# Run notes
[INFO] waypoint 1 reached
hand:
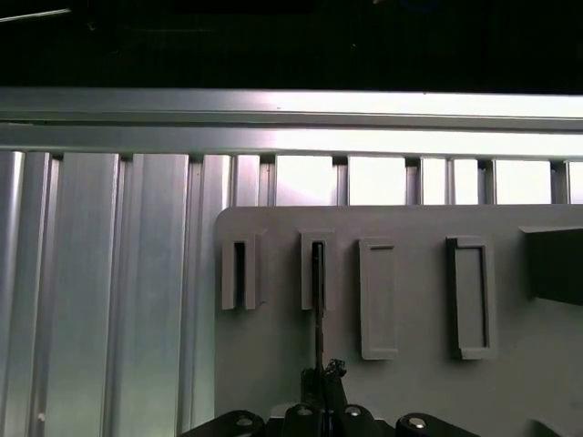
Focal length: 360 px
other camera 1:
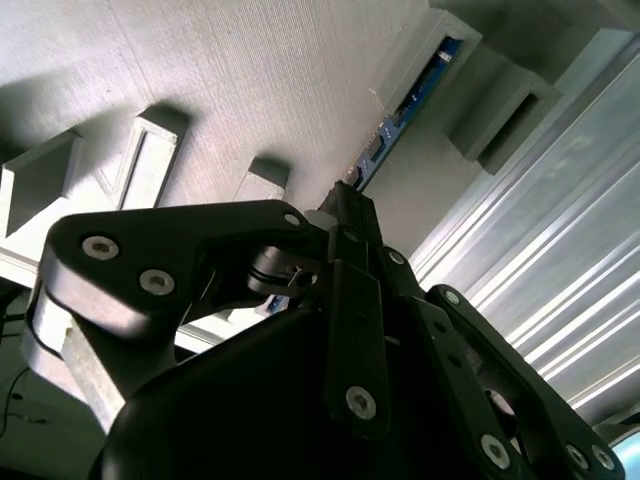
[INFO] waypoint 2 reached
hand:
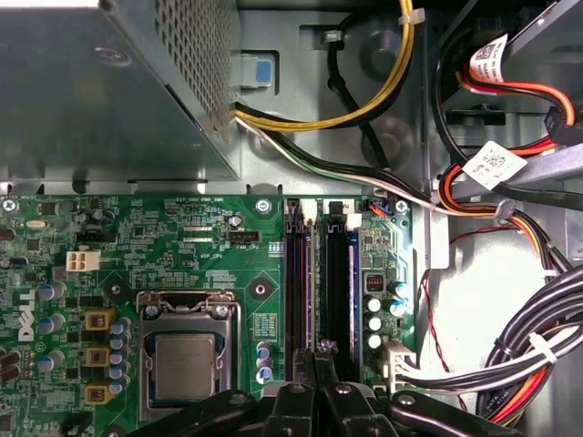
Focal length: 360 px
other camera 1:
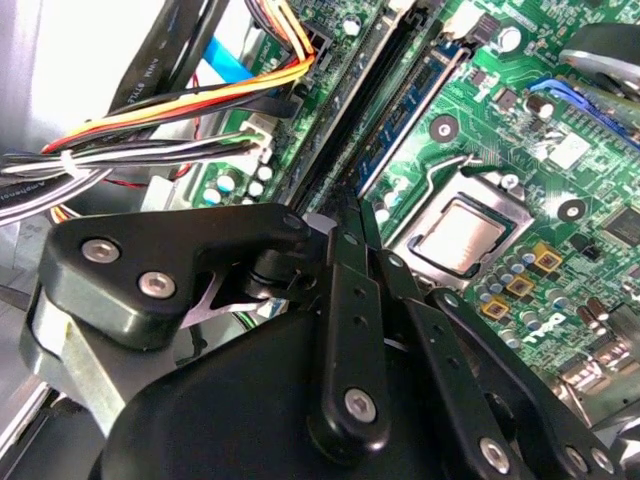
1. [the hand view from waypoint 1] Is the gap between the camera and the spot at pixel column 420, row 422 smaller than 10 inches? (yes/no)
Yes
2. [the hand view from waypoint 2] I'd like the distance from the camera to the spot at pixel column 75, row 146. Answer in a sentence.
From where the picture was taken, the spot at pixel column 75, row 146 is about 4.9 inches away.
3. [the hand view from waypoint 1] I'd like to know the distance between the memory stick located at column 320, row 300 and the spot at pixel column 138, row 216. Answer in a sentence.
The 3D distance between the memory stick located at column 320, row 300 and the spot at pixel column 138, row 216 comes to 4.2 inches.
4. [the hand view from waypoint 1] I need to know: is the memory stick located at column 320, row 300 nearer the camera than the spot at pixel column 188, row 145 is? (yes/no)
Yes
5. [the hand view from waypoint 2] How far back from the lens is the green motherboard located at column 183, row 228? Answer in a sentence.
The distance from the camera to the green motherboard located at column 183, row 228 is 7.5 inches.
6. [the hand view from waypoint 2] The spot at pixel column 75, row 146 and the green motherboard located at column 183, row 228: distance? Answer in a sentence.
From the spot at pixel column 75, row 146 to the green motherboard located at column 183, row 228 it is 2.9 inches.
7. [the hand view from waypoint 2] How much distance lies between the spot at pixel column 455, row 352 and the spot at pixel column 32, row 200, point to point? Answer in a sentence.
As the crow flies, the spot at pixel column 455, row 352 to the spot at pixel column 32, row 200 is 9.6 inches.
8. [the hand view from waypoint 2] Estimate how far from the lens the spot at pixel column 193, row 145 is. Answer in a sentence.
In camera coordinates, the spot at pixel column 193, row 145 has a depth of 4.9 inches.
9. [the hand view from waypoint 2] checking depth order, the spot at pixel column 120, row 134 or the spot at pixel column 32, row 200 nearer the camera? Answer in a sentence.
In the comparison between the spot at pixel column 120, row 134 and the spot at pixel column 32, row 200, the closer to the camera is the spot at pixel column 120, row 134.
